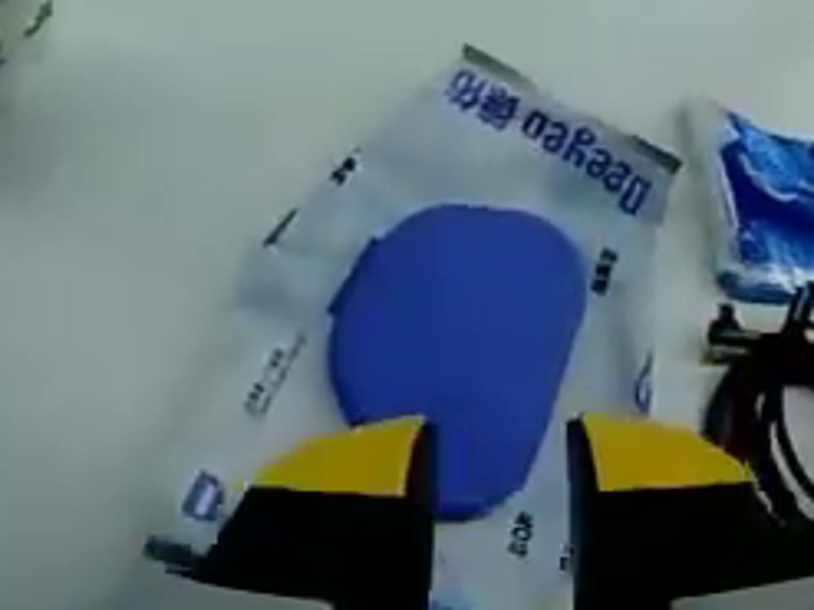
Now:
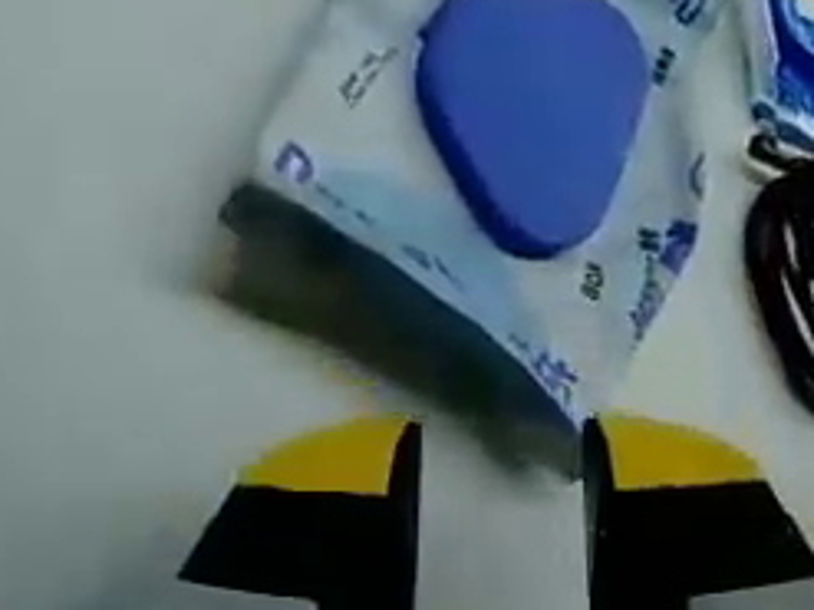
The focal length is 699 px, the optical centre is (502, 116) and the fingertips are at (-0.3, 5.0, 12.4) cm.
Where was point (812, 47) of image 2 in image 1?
[781, 193]
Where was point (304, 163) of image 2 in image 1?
[217, 491]
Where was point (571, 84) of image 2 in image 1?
[498, 321]
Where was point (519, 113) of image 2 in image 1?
[436, 377]
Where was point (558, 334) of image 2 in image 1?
[484, 593]
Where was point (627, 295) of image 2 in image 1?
[557, 543]
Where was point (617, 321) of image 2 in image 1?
[546, 573]
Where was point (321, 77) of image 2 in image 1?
[224, 400]
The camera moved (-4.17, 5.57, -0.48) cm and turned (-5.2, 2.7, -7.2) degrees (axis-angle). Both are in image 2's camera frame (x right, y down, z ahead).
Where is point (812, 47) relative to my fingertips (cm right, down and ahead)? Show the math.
In image 1: (781, 193)
Lens distortion: too large to triangulate
Estimated depth ≈ 32.1 cm
Right of the camera ≈ 15.3 cm
Down from the camera ≈ -3.4 cm
From the fingertips = (right, down, depth) - fingertips = (15.3, -3.4, 32.1) - (-0.3, 5.0, 12.4) = (15.6, -8.4, 19.7) cm
Would the fingertips close on that exact spot? no
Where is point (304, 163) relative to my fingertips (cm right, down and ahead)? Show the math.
In image 1: (217, 491)
Lens distortion: too large to triangulate
Estimated depth ≈ 14.5 cm
Right of the camera = (x - centre x) × depth / focal length = (304 - 502) × 14.5 / 699 = -4.1 cm
Down from the camera = (y - centre y) × depth / focal length = (163 - 116) × 14.5 / 699 = 1.0 cm
From the fingertips = (right, down, depth) - fingertips = (-4.1, 1.0, 14.5) - (-0.3, 5.0, 12.4) = (-3.8, -4.0, 2.1) cm
Would the fingertips close on that exact spot? no
